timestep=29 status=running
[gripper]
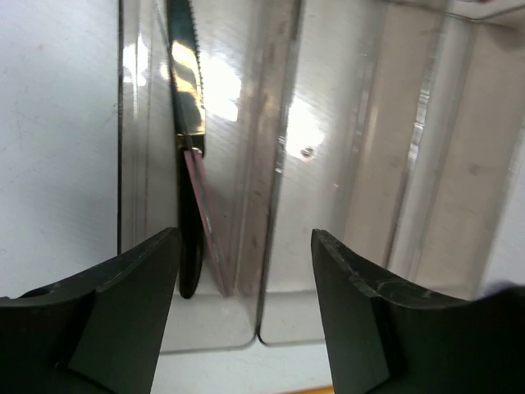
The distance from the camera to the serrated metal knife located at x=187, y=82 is 20cm.
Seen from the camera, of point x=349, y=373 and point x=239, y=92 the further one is point x=239, y=92.
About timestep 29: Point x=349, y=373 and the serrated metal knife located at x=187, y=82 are 17cm apart.
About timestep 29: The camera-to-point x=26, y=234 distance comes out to 20cm.
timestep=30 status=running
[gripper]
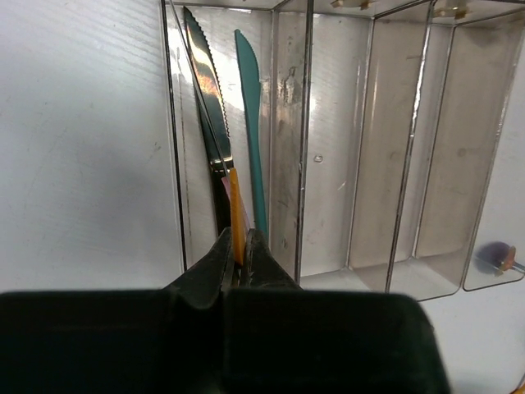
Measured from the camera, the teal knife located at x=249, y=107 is 24cm away.
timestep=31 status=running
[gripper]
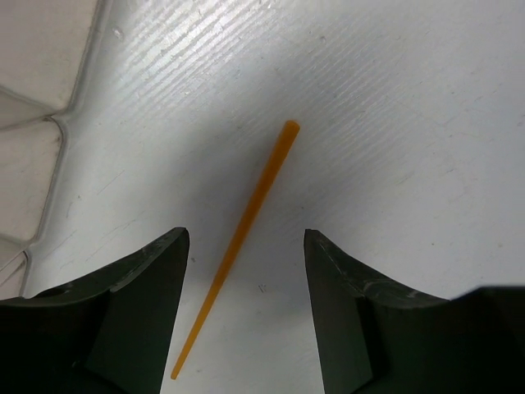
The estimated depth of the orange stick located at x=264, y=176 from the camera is 17cm.
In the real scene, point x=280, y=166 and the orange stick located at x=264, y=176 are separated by 1cm, point to point.
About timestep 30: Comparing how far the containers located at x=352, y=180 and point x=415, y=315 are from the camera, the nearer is point x=415, y=315.
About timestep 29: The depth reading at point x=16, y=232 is 20cm.
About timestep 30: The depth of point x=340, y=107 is 26cm.
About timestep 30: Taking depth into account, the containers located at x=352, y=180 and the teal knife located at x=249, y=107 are 12cm apart.
